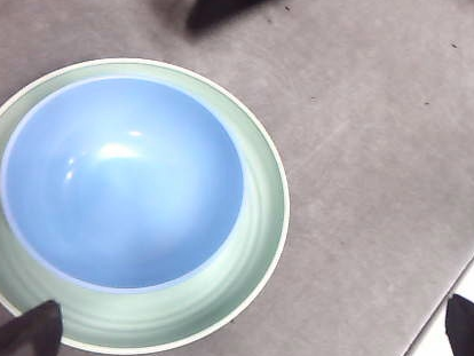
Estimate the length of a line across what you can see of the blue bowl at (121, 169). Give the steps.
Physical size ≈ 13.9 cm
Edge pixels: (0, 184), (242, 184)
Size in the image = 242 - 0 = 242 px
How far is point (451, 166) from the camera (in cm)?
43.6
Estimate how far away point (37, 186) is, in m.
0.315
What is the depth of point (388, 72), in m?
0.459
